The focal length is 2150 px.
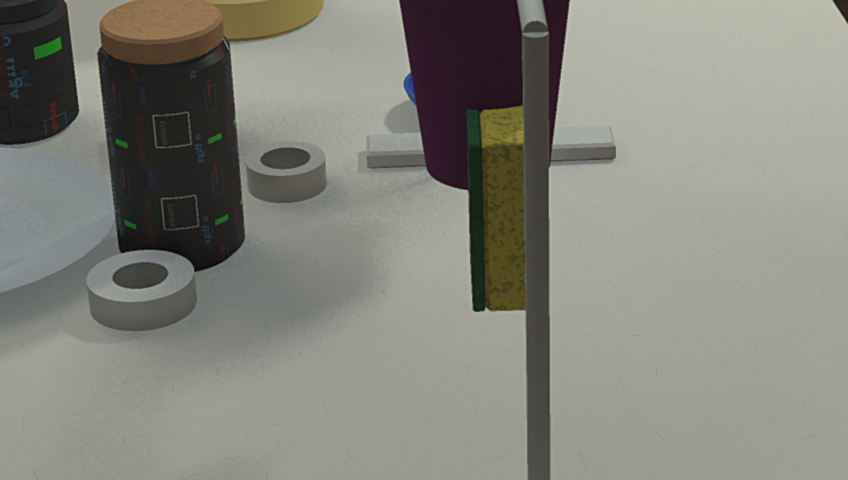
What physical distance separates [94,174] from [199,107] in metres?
0.16

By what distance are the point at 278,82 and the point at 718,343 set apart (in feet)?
1.50

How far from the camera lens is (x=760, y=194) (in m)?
1.33

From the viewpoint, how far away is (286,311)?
122.1cm

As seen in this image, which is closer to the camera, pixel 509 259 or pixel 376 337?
pixel 509 259

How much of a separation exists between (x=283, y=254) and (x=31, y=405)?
205mm

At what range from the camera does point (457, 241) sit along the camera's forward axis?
129.0 centimetres

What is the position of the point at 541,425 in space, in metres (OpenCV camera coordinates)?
(0.051, 0.081, 0.934)

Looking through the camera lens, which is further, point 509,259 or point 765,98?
point 765,98

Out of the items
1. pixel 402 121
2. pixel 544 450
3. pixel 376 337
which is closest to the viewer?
pixel 544 450

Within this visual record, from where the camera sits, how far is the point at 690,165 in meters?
1.37

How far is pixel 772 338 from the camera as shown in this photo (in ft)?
3.86

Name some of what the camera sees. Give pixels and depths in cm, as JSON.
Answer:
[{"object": "jar", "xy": [171, 130], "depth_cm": 121.5}]

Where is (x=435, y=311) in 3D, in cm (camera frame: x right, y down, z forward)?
(0.7, 4.1, 121.6)

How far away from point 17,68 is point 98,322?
257 millimetres

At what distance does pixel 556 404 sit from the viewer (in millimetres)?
1125

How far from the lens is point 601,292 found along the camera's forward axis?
4.032 ft

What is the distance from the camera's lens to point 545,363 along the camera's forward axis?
92.0 cm
